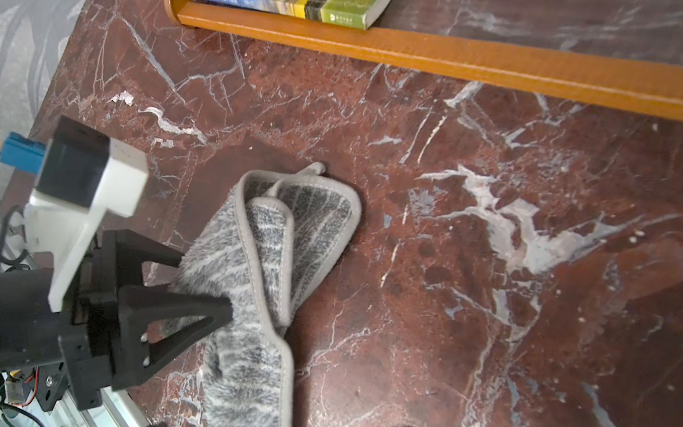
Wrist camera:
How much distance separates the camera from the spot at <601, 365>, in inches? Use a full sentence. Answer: Along the camera's viewing axis, the spot at <601, 365> is 7.0 in out.
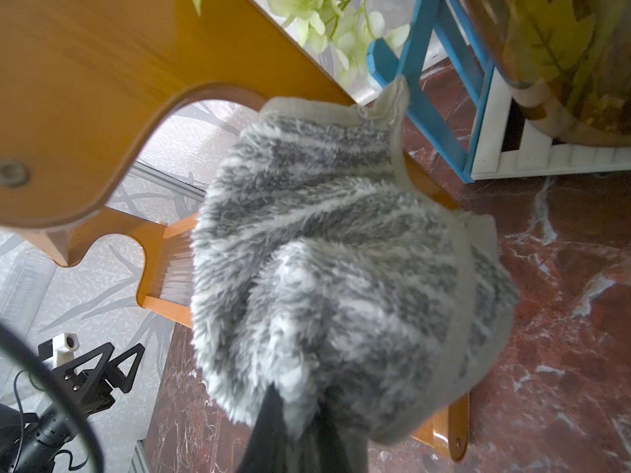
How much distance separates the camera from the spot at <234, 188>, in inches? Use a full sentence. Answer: Along the camera's viewing axis, the spot at <234, 188> is 3.8 in out.
